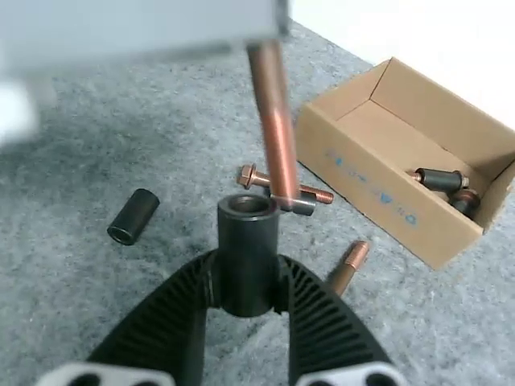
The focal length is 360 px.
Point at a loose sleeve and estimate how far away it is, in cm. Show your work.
Position in the image: (133, 216)
Edge pixels: (116, 242), (152, 193)
Apparent size = √((152 − 116)² + (242 − 193)²) = 61 px
Physical size ≈ 3.8 cm
Depth = focal length × physical size / apparent size = 360 × 3.8 / 61 = 22.4 cm
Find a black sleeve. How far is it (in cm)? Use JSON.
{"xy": [245, 252], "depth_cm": 10.8}
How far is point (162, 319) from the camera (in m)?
0.091
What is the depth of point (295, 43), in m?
0.449
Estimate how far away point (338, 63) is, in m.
0.440
